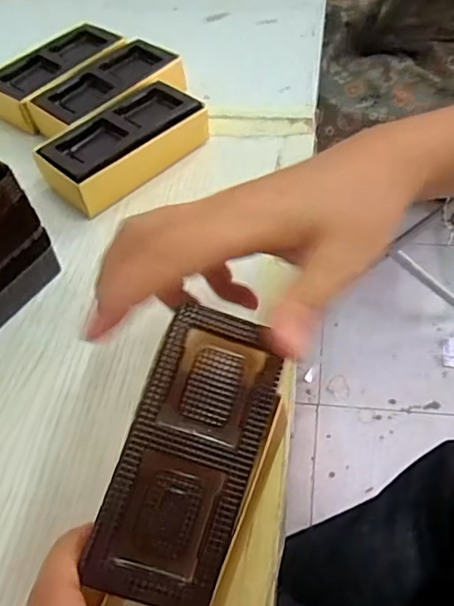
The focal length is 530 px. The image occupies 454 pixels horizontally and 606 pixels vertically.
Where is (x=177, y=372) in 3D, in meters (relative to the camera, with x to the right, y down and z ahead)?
(-0.019, 0.028, 0.219)

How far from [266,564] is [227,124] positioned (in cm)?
32.5

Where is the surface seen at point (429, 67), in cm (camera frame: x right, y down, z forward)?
(29.7, -34.3, 75.3)

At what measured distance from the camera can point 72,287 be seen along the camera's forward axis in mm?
345

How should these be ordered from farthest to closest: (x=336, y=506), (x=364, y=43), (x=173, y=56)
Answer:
(x=336, y=506), (x=364, y=43), (x=173, y=56)

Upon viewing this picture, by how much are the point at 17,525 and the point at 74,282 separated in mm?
145

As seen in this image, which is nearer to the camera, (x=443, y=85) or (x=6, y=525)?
(x=6, y=525)

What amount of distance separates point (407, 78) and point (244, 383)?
69.8 cm

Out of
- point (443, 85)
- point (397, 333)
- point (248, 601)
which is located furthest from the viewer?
point (397, 333)

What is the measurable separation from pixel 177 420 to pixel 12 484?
11.5 centimetres

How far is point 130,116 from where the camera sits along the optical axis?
396mm

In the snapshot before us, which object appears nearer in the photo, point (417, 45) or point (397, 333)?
point (417, 45)

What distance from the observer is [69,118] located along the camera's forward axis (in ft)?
1.35

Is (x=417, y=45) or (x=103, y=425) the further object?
(x=417, y=45)

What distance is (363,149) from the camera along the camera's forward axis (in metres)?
0.23

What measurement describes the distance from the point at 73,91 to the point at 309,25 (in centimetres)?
24.6

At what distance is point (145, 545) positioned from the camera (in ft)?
0.67

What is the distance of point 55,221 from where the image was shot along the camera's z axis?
386mm

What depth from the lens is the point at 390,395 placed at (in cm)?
105.6

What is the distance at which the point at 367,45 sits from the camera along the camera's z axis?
32.98 inches

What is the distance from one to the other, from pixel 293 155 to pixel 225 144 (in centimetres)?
5.4

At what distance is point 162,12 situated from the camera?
0.56m

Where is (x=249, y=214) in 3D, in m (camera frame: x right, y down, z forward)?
(0.009, -0.033, 0.198)
